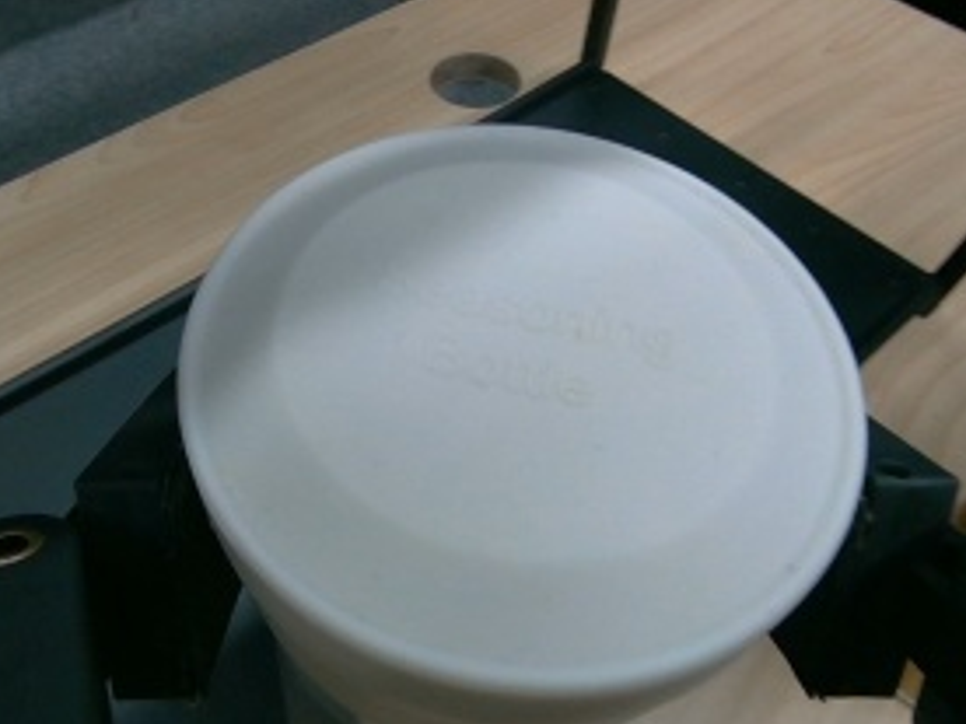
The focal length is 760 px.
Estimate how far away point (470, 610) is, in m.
0.059
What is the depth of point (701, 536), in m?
0.063
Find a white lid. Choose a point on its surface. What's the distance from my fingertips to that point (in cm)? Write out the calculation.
Where the fingertips would meet: at (488, 439), depth: about 11.2 cm
White lid: at (519, 400), depth: about 6.9 cm
Ahead = object depth - fingertip depth = 6.9 - 11.2 = -4.3 cm
Right of the fingertips: about -0.1 cm
Down from the fingertips: about -0.6 cm
Distance = sqrt(ahead^2 + right^2 + down^2) = sqrt((-4.3)^2 + (-0.1)^2 + (-0.6)^2) = 4.3 cm
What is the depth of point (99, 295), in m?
0.329
